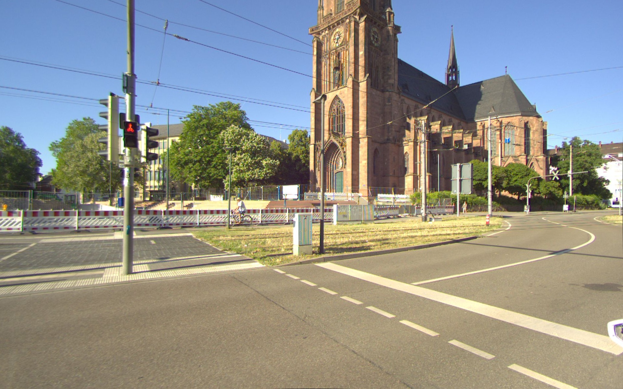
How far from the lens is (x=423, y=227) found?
1955 centimetres

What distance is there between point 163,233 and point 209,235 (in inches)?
105

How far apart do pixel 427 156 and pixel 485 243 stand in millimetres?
50085

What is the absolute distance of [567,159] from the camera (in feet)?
229

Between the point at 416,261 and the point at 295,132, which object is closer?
the point at 416,261

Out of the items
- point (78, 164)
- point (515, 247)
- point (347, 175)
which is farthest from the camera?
point (78, 164)

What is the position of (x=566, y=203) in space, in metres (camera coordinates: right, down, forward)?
(52.73, 1.39, 66.67)

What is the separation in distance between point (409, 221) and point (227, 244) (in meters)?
16.4

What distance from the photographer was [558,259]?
28.3ft

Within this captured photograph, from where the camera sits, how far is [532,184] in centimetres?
5403

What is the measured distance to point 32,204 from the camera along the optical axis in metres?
28.8

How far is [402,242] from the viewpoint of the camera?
1179cm

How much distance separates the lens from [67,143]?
7391 centimetres

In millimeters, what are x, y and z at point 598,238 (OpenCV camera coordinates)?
(11760, 1651, 13182)

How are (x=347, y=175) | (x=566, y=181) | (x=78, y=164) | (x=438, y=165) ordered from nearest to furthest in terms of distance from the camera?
(x=347, y=175) → (x=438, y=165) → (x=78, y=164) → (x=566, y=181)

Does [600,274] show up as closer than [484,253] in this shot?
Yes

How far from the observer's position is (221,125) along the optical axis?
54.3 m

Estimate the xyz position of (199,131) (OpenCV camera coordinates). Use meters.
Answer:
(-19.39, -10.64, 53.89)

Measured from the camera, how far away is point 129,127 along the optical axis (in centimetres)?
671

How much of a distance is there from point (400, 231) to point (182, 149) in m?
46.2

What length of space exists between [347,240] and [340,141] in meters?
43.3

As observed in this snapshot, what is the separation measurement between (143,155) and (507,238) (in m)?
14.3
